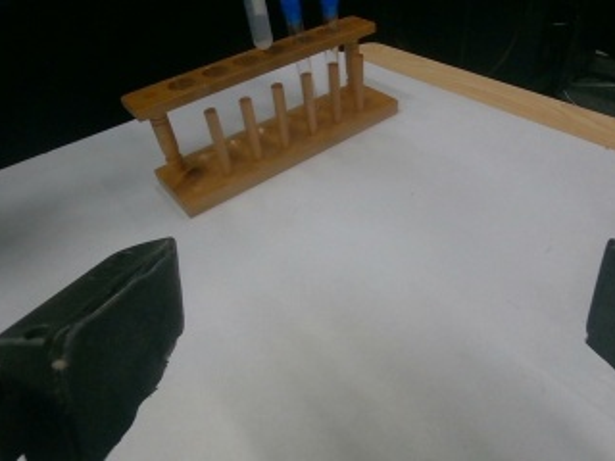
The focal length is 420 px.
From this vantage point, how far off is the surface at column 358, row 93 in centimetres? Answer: ~41.0 centimetres.
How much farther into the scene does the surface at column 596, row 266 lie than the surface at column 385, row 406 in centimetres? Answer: ~4.5 centimetres.
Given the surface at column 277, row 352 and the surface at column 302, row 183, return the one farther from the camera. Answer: The surface at column 302, row 183.
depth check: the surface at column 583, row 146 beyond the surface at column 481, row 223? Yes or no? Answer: Yes.
